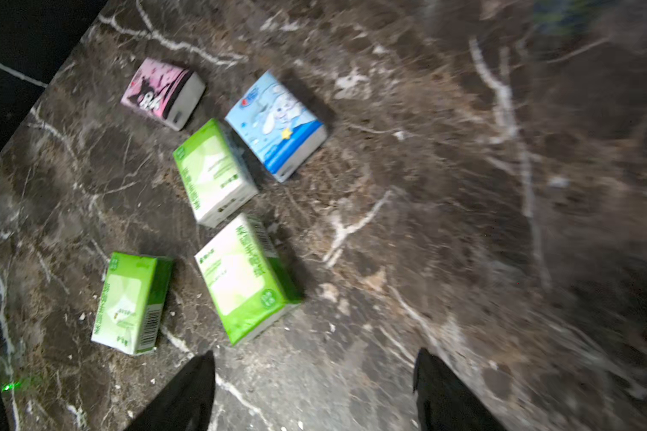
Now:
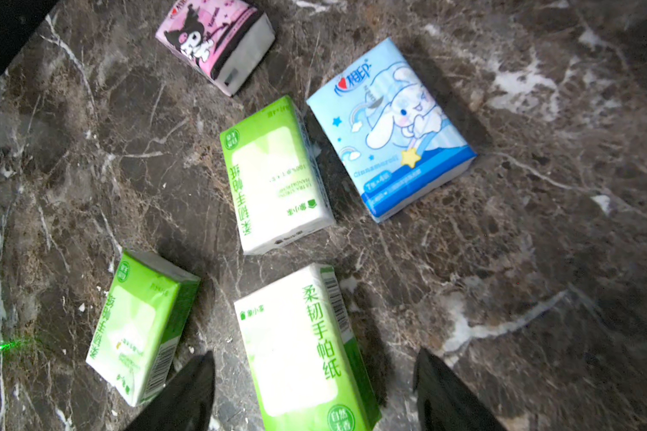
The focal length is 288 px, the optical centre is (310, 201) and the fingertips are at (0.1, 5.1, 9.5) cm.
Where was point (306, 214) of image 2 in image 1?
[232, 184]
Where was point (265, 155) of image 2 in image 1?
[203, 156]
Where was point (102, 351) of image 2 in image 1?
[103, 326]
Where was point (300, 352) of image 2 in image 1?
[238, 269]
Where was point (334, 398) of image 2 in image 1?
[262, 286]
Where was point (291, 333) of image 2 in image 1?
[232, 258]
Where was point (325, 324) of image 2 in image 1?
[252, 245]
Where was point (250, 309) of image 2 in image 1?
[205, 254]
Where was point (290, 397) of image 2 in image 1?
[236, 299]
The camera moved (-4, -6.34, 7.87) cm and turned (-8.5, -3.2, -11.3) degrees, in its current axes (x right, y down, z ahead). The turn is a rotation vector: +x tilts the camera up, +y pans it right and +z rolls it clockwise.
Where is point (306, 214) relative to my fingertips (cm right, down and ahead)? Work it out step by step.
Match in image 1: (232, 184)
Lens distortion: small
With the camera's turn undone = (232, 184) rotated by (8.5, 3.2, 11.3) degrees = (256, 128)
Disparity in y = 128 - 214 = -86 px
Pixels from centre = 128 - 201 = -73 px
Depth = (focal length * move down - pixels from centre * move ahead) / disparity = (288 * (-6.34) - (-73) * 7.87) / (-86) = (-1825.92 - (-574.51)) / (-86) = -1251.41 / (-86) = 14.6 cm
Right of the camera = (x - centre x) * depth / focal length = (306 - 310) * 14.6 / 288 = -0.2 cm
Down from the camera = (y - centre y) * depth / focal length = (214 - 201) * 14.6 / 288 = 0.7 cm
Offset = (right, down, depth) - fingertips = (-0.2, 0.7, 14.6) - (0.1, 5.1, 9.5) = (-0.3, -4.4, 5.1) cm
Between the fingers? no
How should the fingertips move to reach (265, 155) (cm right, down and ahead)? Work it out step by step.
Match in image 1: (203, 156)
Lens distortion: small
With the camera's turn undone = (203, 156) rotated by (8.5, 3.2, 11.3) degrees = (232, 93)
Disparity in y = 93 - 155 = -62 px
Pixels from centre = 93 - 201 = -108 px
Depth = (focal length * move down - pixels from centre * move ahead) / disparity = (288 * (-6.34) - (-108) * 7.87) / (-62) = (-1825.92 - (-849.96)) / (-62) = -975.96 / (-62) = 15.7 cm
Right of the camera = (x - centre x) * depth / focal length = (265 - 310) * 15.7 / 288 = -2.5 cm
Down from the camera = (y - centre y) * depth / focal length = (155 - 201) * 15.7 / 288 = -2.5 cm
Offset = (right, down, depth) - fingertips = (-2.5, -2.5, 15.7) - (0.1, 5.1, 9.5) = (-2.6, -7.6, 6.2) cm
Between the fingers? no
